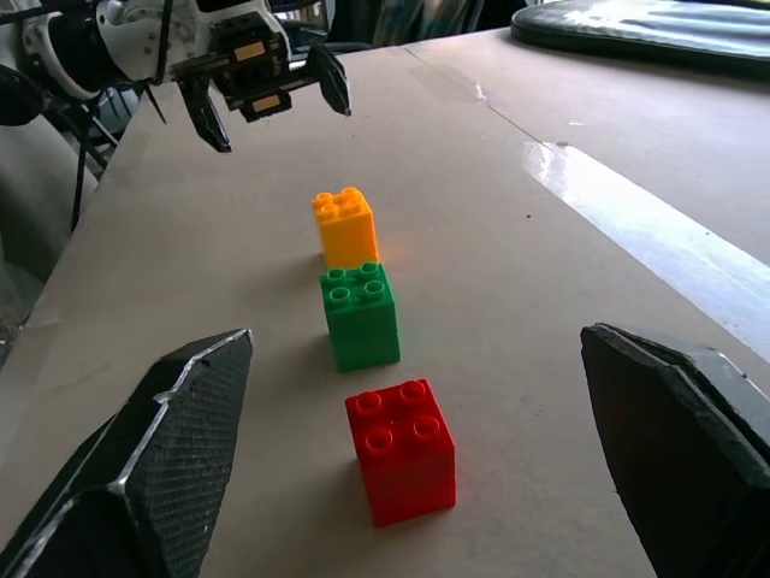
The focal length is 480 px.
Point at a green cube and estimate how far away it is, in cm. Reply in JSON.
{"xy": [359, 304], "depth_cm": 20.9}
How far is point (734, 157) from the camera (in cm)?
34.0
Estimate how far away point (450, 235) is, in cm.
30.3
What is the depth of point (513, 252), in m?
0.28
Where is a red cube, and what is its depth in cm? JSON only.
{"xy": [404, 446], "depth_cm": 15.0}
